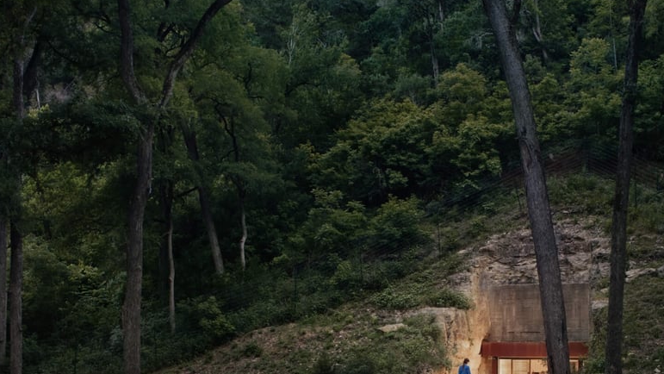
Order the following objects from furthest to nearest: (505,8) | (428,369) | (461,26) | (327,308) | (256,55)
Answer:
(461,26) > (256,55) > (327,308) > (428,369) > (505,8)

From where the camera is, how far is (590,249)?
2509cm

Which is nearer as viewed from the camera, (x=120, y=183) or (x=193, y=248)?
(x=120, y=183)

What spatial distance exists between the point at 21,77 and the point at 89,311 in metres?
16.0

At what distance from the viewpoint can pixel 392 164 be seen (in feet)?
115

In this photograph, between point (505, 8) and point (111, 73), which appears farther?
point (111, 73)

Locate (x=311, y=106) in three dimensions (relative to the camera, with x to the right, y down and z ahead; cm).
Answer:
(-91, -359, 3811)

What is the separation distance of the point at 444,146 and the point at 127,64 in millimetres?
19166

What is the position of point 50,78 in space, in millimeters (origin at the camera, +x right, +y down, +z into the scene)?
(-7641, -2929, 23591)

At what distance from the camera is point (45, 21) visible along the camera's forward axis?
17883mm

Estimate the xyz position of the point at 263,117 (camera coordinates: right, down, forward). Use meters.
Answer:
(-2.71, -2.77, 34.23)

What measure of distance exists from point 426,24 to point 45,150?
30.2 m

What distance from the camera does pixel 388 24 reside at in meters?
46.1

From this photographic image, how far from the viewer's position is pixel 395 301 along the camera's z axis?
2575cm

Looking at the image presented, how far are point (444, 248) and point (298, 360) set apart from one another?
7.12 meters

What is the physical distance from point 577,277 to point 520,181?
7318mm

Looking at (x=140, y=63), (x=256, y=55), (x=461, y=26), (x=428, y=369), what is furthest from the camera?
(x=461, y=26)

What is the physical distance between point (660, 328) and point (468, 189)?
12939 millimetres

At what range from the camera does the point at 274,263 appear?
31726 mm

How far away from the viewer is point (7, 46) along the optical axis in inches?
680

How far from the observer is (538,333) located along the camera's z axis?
957 inches

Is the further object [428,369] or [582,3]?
[582,3]

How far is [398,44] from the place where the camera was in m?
43.7
